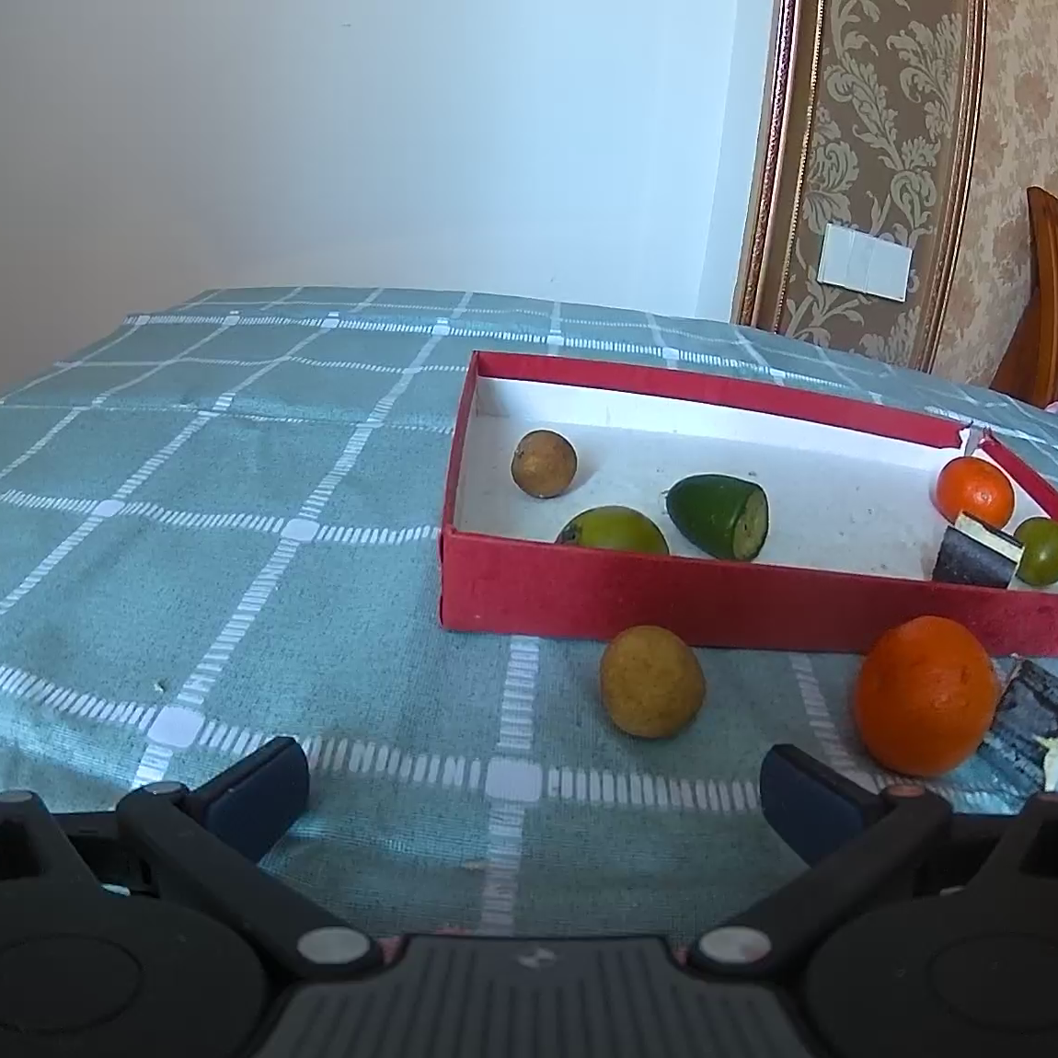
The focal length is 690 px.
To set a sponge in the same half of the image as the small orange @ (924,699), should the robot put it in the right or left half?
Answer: right
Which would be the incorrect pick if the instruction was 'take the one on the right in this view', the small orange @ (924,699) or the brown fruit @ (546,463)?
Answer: the brown fruit
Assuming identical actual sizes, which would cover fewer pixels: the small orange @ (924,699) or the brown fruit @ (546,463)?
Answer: the brown fruit
